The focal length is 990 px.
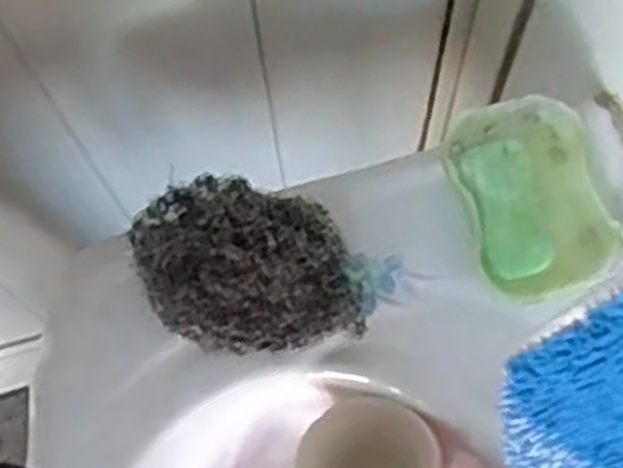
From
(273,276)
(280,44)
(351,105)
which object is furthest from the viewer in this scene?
(351,105)

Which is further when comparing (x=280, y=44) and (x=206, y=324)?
(x=280, y=44)

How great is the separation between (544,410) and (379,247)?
1.096 ft

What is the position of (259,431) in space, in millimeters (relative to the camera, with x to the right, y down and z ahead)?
(-28, 105, 528)

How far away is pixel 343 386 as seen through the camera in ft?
1.655

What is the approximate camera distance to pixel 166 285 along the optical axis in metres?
0.500

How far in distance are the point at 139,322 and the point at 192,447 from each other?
70 millimetres

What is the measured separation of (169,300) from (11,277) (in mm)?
527

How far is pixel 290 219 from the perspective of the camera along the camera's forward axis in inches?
19.69

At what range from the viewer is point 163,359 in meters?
0.512

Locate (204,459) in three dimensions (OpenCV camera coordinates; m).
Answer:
(-0.056, 0.118, 0.522)

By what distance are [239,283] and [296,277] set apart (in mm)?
28

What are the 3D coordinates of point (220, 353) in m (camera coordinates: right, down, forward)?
(-0.046, 0.061, 0.507)

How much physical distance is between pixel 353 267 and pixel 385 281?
0.018m

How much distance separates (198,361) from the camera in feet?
1.669

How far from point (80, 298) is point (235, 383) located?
3.74 inches

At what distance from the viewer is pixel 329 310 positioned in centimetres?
49.5

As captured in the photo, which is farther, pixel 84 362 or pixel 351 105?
pixel 351 105

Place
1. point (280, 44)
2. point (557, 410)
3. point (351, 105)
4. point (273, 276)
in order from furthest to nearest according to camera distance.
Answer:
point (351, 105), point (280, 44), point (273, 276), point (557, 410)

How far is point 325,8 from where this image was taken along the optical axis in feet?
2.252

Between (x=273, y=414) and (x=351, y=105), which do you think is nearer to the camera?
(x=273, y=414)

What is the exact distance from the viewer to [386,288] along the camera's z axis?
0.515 meters

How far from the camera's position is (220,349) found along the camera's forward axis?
19.94 inches
